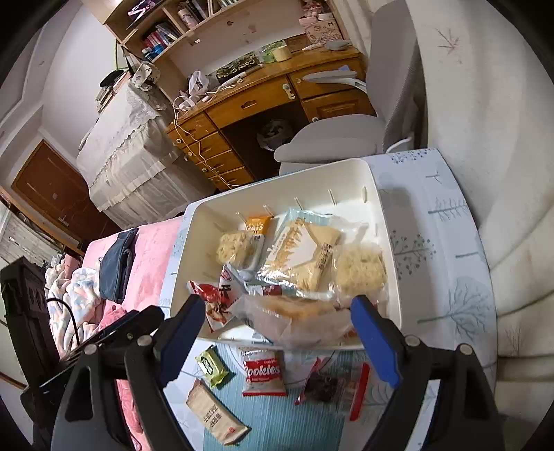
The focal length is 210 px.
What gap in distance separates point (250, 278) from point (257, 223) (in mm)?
104

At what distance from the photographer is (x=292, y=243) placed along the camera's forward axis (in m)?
0.326

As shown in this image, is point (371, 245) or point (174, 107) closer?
point (371, 245)

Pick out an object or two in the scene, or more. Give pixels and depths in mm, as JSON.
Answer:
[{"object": "green packet", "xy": [211, 364], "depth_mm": 296}, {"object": "red-edged dark packet", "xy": [325, 381], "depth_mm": 223}, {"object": "beige packet", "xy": [215, 413], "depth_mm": 250}, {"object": "white bin", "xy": [194, 250], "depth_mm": 363}]

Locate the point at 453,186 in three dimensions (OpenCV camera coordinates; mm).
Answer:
(311, -92, 272)

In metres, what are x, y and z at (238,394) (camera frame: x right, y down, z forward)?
(-0.064, 0.249, 0.270)

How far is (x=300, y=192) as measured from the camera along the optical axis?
0.346 meters

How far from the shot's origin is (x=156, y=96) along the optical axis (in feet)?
3.380

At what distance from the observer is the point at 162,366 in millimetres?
64

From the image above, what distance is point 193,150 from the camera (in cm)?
121.5

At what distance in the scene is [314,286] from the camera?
28.4cm

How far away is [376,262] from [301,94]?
92.5cm

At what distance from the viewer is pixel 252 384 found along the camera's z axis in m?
0.254

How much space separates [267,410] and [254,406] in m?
0.023

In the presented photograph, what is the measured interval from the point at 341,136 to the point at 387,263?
0.677m

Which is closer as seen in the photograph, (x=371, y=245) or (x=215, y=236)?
(x=371, y=245)

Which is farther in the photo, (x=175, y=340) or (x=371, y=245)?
(x=371, y=245)

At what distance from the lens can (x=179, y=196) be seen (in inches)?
58.66
